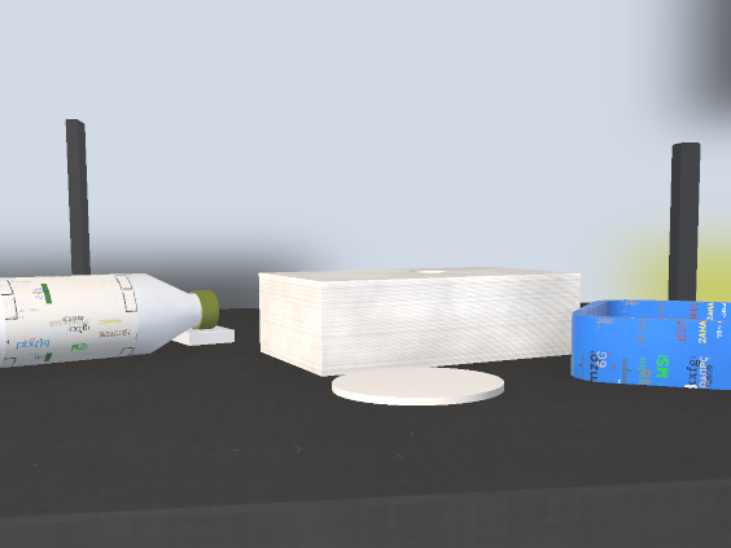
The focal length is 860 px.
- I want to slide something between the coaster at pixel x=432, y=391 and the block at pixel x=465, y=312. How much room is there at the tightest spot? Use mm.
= 13
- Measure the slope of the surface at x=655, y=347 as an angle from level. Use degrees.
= 90
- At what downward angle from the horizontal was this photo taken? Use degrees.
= 3
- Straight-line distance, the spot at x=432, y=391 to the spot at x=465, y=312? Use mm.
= 127
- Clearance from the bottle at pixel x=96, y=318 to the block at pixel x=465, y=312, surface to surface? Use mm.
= 34
